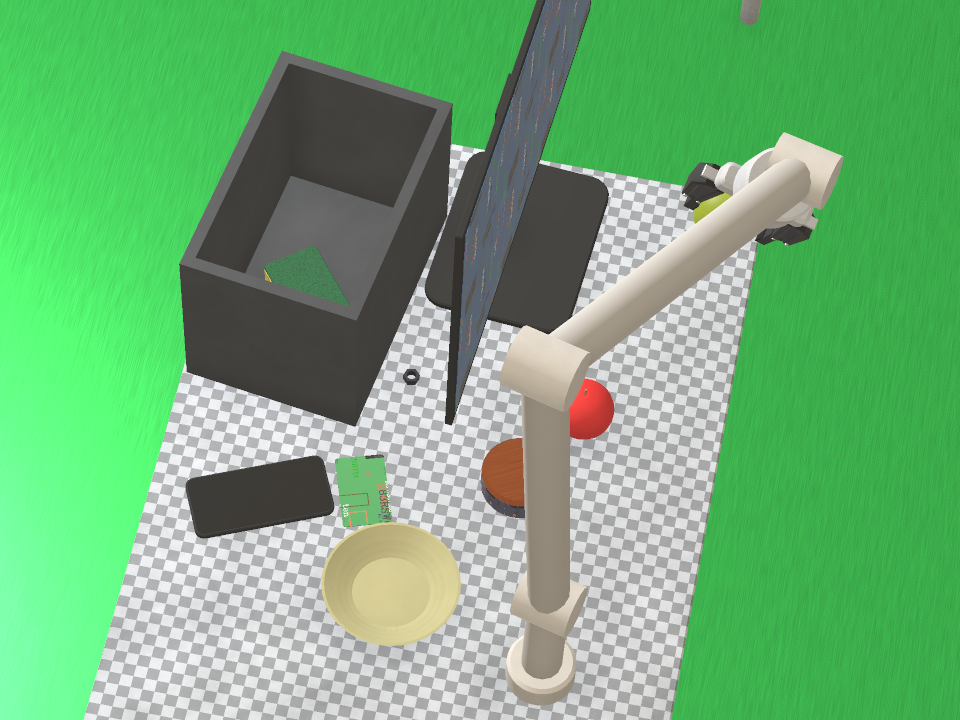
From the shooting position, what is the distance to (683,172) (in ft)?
16.52

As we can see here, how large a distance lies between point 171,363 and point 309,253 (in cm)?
103.7

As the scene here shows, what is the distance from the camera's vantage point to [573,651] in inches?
141.20

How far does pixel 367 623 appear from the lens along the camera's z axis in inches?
142.62

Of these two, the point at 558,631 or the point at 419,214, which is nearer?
the point at 558,631

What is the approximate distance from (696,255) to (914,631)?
167.3 cm

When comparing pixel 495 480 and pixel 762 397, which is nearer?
pixel 495 480

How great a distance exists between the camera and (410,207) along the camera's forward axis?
3.67 metres

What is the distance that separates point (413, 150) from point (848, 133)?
143.2 centimetres

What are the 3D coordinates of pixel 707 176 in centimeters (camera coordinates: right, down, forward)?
(22.8, -18.4, 340.8)

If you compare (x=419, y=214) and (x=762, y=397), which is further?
(x=762, y=397)

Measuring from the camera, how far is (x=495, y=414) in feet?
12.37

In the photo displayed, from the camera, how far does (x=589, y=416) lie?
3711 millimetres

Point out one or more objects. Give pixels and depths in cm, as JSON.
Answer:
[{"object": "phone", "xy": [259, 496], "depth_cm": 369.7}, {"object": "plate", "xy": [391, 584], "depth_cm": 365.1}]

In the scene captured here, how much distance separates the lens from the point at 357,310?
357.6 cm

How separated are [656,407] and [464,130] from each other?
1.35 metres

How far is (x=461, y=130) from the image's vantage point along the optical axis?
5.06 m

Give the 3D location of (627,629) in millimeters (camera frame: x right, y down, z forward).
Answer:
(158, 288, 3638)
